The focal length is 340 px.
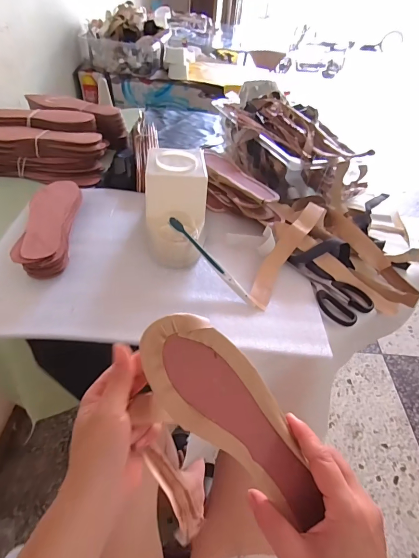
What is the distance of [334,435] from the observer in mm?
1072

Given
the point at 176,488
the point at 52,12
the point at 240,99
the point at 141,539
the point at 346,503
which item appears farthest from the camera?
the point at 52,12

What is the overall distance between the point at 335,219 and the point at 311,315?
220 millimetres

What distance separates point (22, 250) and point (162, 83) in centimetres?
100.3

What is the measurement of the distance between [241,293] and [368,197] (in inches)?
18.92

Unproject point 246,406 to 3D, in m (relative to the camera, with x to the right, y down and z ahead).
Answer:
(0.031, 0.106, 0.281)

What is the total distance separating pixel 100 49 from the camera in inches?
47.90

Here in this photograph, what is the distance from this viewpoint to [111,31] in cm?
118.0

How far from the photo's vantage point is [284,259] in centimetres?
54.9

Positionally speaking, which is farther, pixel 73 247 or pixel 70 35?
pixel 70 35

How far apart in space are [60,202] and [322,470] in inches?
21.25

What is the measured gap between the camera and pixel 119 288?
46.9 cm

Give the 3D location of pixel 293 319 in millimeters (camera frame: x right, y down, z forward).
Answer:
(118, 57, 478)

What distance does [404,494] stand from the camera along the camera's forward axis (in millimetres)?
965

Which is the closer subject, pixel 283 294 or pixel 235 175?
pixel 283 294

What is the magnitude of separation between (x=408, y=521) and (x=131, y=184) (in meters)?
1.122

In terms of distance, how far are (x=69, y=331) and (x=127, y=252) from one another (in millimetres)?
153

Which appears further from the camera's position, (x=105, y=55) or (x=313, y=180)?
(x=105, y=55)

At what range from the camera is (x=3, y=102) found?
2.705 ft

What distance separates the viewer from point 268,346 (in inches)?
17.33

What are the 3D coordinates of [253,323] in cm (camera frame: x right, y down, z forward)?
(6.0, 6.1, 46.5)

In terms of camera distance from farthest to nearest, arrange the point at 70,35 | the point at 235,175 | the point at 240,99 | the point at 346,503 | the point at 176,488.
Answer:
the point at 70,35, the point at 240,99, the point at 235,175, the point at 176,488, the point at 346,503

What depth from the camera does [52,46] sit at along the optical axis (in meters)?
1.009
